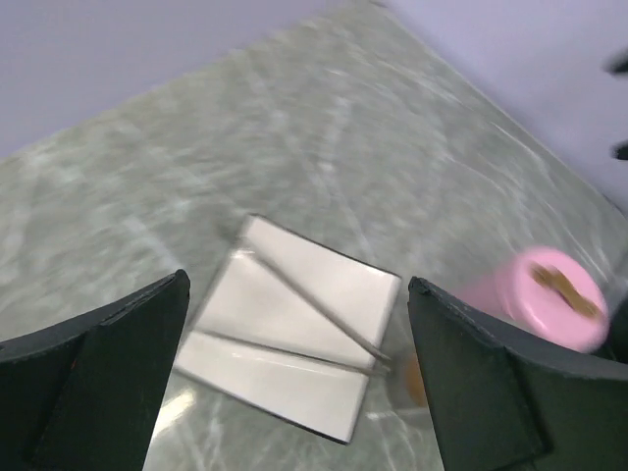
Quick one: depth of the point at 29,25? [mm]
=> 418mm.
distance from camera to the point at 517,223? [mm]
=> 618mm.
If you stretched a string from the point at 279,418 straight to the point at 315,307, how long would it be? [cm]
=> 13.4cm.
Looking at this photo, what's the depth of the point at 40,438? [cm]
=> 7.1cm.
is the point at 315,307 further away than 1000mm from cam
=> No.
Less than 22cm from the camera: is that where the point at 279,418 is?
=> No.
